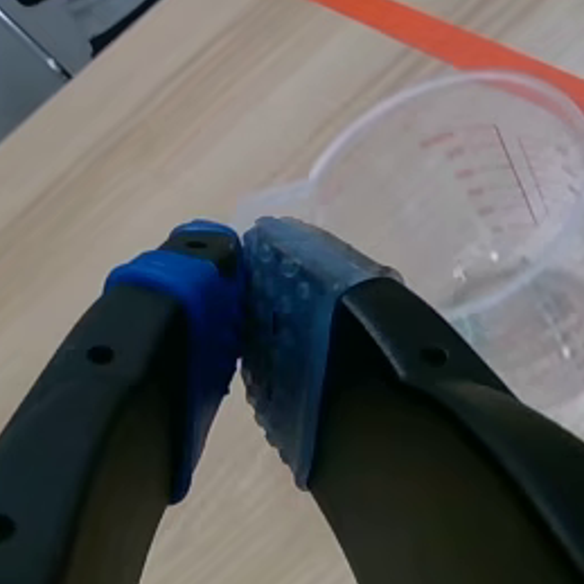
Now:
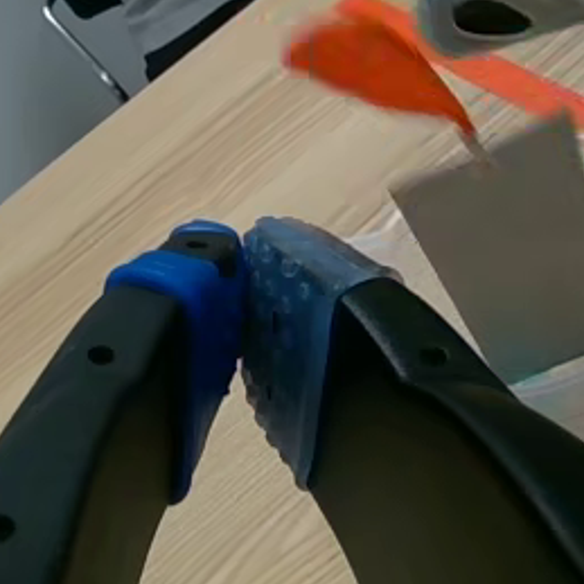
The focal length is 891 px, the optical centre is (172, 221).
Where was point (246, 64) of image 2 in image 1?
[186, 35]
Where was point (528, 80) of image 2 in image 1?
[451, 33]
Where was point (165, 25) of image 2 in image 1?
[108, 8]
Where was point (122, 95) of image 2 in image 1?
[68, 76]
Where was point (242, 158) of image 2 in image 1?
[182, 128]
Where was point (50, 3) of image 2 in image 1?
out of view
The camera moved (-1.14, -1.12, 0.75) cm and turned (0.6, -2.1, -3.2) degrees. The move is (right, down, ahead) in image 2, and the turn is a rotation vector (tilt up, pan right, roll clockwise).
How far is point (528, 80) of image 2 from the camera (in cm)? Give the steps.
Same point in image 1: (451, 33)
Lens distortion: small
Without the rotation = (451, 33) rotated by (-0.6, 2.1, 3.2) degrees = (497, 57)
Parallax in x = 497 - 528 = -31 px
Pixels from centre = 497 - 172 = 325 px
Depth = (focal length * move right - pixels from centre * move ahead) / parallax = (891 * (-1.14) - 325 * 0.75) / (-31) = (-1015.74 - 243.75) / (-31) = -1259.49 / (-31) = 40.6 cm
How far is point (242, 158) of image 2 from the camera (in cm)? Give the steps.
Same point in image 1: (182, 128)
Lens distortion: small
Without the rotation = (182, 128) rotated by (-0.6, 2.1, 3.2) degrees = (220, 139)
Parallax in x = 220 - 242 = -22 px
Pixels from centre = 220 - 172 = 48 px
Depth = (focal length * move right - pixels from centre * move ahead) / parallax = (891 * (-1.14) - 48 * 0.75) / (-22) = (-1015.74 - 36) / (-22) = -1051.74 / (-22) = 47.8 cm
